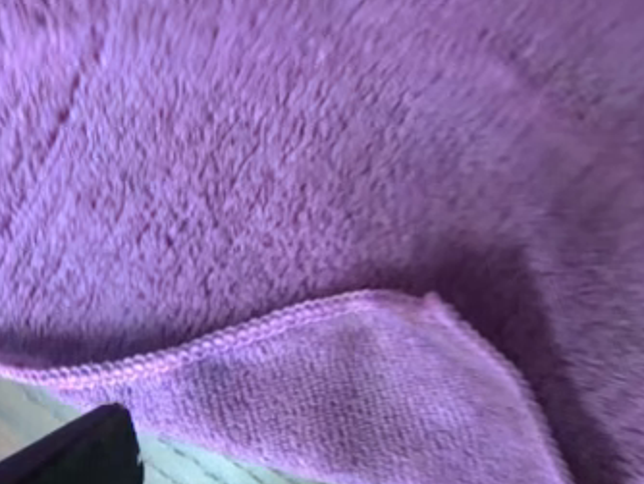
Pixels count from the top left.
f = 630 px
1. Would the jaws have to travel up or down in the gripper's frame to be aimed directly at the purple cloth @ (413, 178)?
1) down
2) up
2
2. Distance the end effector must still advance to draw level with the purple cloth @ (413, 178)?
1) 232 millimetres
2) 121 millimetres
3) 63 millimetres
3
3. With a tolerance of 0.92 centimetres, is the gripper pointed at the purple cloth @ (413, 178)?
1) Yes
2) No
2
